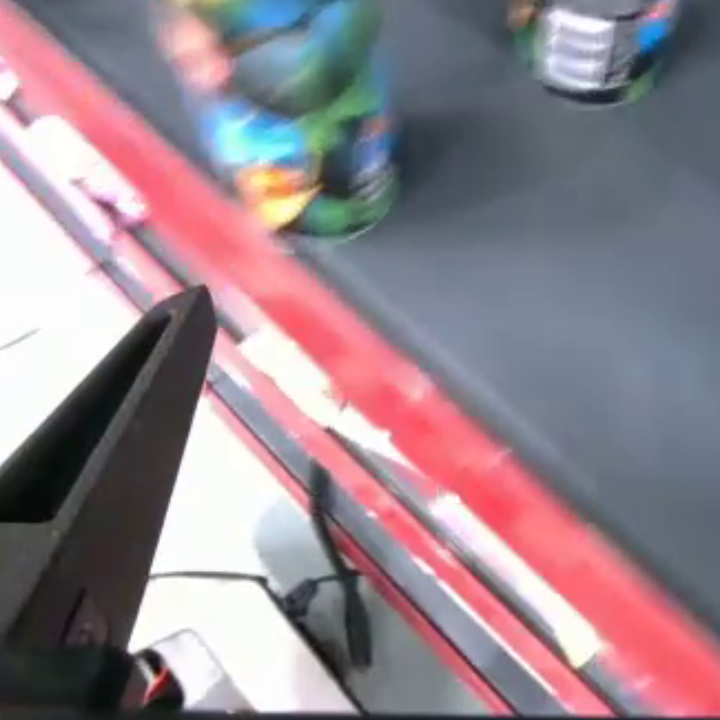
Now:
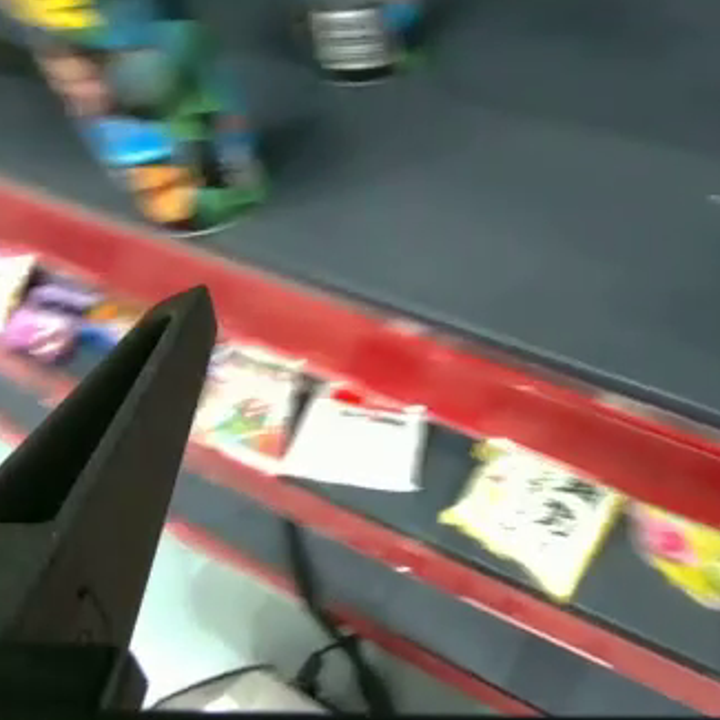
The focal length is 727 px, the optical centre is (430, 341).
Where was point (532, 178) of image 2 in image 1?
out of view
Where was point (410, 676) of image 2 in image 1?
[394, 620]
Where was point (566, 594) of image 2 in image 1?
[579, 664]
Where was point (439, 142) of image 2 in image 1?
[642, 220]
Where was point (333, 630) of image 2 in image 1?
[336, 555]
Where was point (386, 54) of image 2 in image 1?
[612, 78]
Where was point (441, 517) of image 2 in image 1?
hidden
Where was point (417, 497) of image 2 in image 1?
hidden
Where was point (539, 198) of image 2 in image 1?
out of view
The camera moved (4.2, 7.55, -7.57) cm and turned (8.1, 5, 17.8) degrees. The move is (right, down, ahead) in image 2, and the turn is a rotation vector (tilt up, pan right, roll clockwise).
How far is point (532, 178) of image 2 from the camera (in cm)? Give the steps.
Same point in image 1: out of view, so can't triangulate
Estimated depth ≈ 34.9 cm
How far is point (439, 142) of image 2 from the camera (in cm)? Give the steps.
Same point in image 1: (642, 220)
Lens distortion: small
With the camera's turn undone = (642, 220) rotated by (-8.1, -5, -17.8) degrees = (543, 277)
Disparity in y = 277 - 142 = 135 px
Pixels from centre = 277 - 341 = -64 px
Depth = (focal length * move down - pixels from centre * move ahead) / disparity = (727 * 7.55 - (-64) * (-7.57)) / 135 = (5488.85 - 484.48) / 135 = 5004.37 / 135 = 37.1 cm
